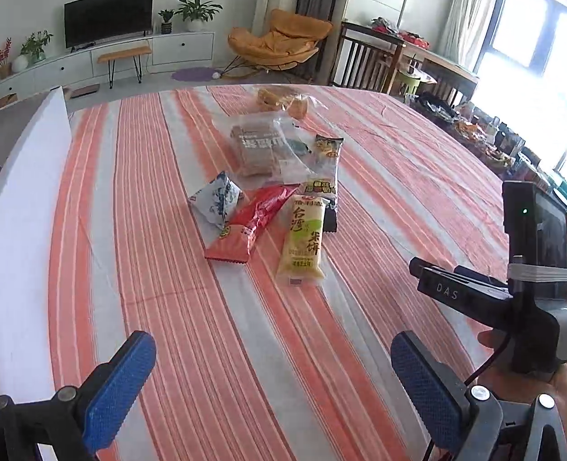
Q: Looking at this photo, is the long dark packet near (325,176) farther from the camera than the striped tablecloth near (186,394)? Write 1 for yes and 0 for no.
A: 1
Q: How far off is the red packet near (252,224) from whoever took this picture?
A: 239 mm.
Q: Estimate depth: the pale yellow packet near (303,243).
A: 248 mm.
Q: Does the small blue-and-white pouch near (217,201) appear closer to the camera than the spot at (205,73) in this picture? Write 1 for yes and 0 for no.
A: 1
Q: From where the camera is, is the spot at (103,392) the more distant one compared to the spot at (490,226)? Write 1 for yes and 0 for no.
A: 0
Q: How far is the spot at (119,454) from where the picture was taken?
A: 112 mm.
